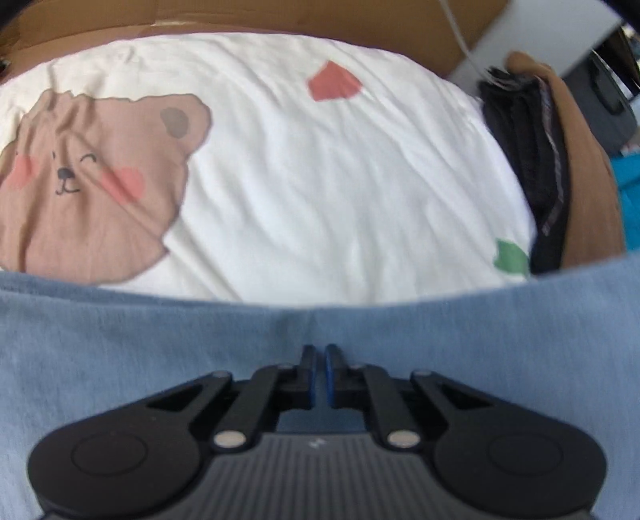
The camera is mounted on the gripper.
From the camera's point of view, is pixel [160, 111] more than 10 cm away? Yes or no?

yes

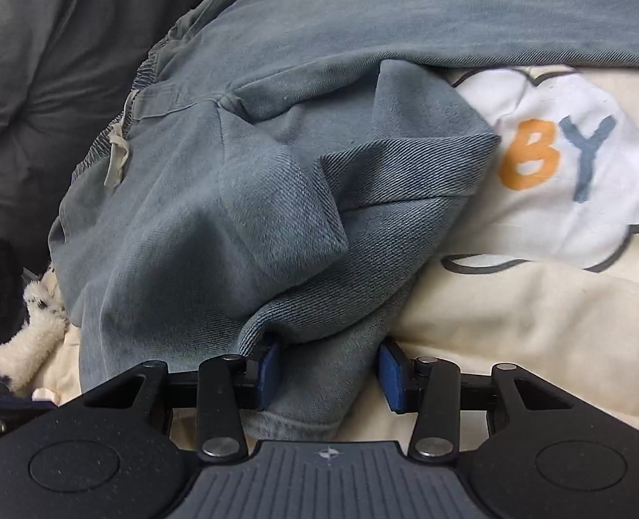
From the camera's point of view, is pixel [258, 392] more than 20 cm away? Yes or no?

no

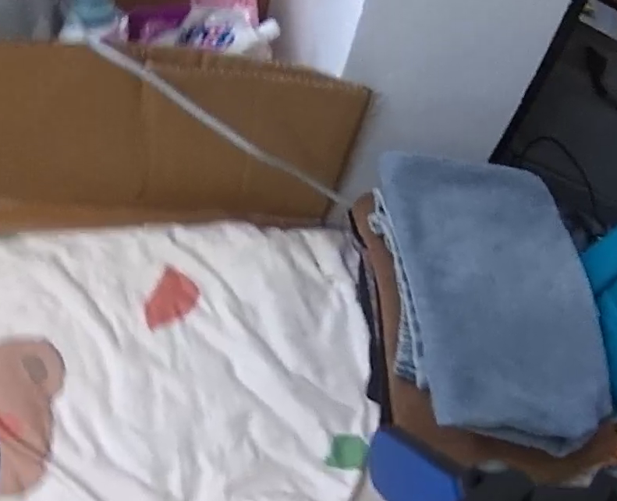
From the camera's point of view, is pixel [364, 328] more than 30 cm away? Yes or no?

yes

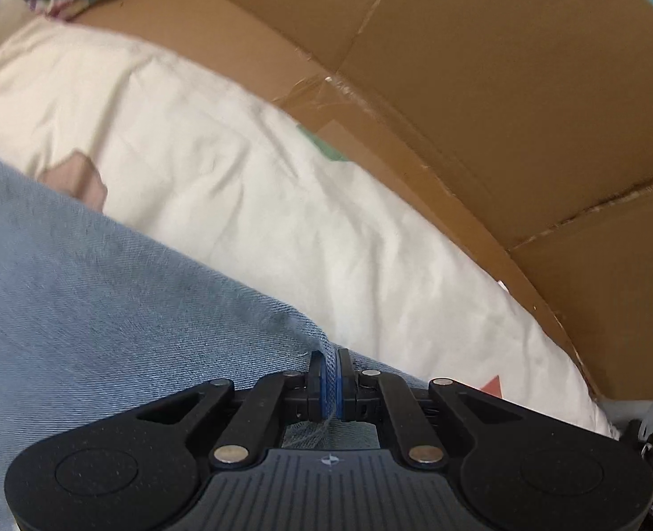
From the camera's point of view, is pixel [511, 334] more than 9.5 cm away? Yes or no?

yes

